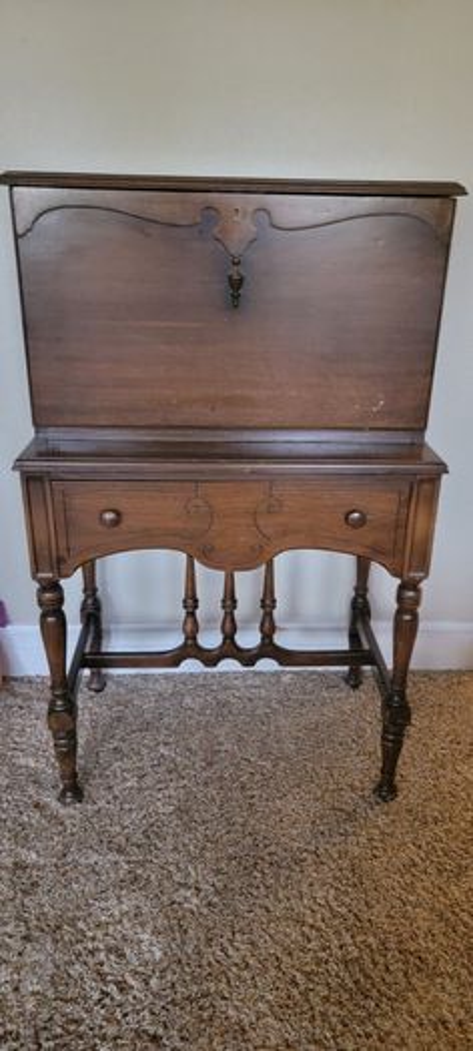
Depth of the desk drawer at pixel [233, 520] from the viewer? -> About 1615 millimetres
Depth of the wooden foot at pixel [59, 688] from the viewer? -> About 1716 millimetres
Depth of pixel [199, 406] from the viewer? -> About 1636 millimetres
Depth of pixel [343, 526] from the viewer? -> About 1631 millimetres
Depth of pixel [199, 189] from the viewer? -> About 1504 millimetres
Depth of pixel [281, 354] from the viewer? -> About 1622 millimetres
